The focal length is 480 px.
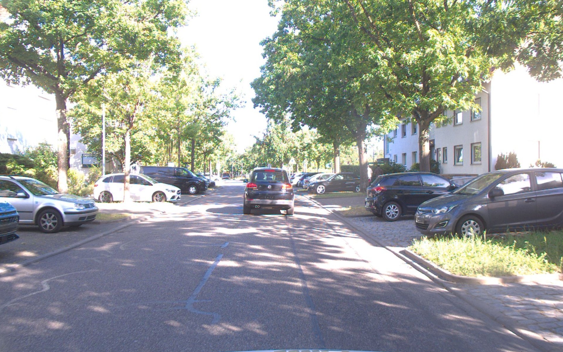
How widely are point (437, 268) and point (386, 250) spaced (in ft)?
6.76

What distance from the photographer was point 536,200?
1008cm

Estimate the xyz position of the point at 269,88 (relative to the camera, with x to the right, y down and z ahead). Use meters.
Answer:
(-0.87, -5.95, 33.83)

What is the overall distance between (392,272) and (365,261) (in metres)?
0.88

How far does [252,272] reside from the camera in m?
7.27

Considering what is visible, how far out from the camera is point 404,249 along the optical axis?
9.81 meters

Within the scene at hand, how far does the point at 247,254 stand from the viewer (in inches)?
347

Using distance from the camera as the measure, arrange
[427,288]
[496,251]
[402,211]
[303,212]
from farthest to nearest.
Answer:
[303,212] → [402,211] → [496,251] → [427,288]

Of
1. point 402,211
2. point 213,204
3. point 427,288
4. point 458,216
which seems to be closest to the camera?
point 427,288

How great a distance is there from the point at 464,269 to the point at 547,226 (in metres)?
4.23

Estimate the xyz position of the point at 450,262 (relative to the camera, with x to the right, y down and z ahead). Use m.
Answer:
(2.73, 1.33, 7.69)

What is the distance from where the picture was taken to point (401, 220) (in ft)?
48.7

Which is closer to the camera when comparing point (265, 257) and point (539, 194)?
point (265, 257)

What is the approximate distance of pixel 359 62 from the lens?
18.1m

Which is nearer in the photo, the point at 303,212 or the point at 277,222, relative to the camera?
the point at 277,222

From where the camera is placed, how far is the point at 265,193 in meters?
16.1

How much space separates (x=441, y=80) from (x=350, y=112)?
529 inches

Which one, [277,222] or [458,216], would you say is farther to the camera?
[277,222]

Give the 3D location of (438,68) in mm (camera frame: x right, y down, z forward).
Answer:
(5146, -3349, 15501)

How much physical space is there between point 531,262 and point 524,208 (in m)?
3.29

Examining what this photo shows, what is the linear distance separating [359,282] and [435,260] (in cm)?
198

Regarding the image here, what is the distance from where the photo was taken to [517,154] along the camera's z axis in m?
28.5

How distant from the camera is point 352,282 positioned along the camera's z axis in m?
6.80
